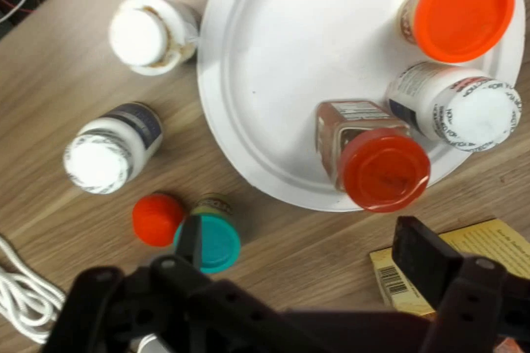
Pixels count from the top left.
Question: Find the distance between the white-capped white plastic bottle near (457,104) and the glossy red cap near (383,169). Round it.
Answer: About 2 in.

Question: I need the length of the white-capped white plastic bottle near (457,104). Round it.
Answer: My estimate is 3 in.

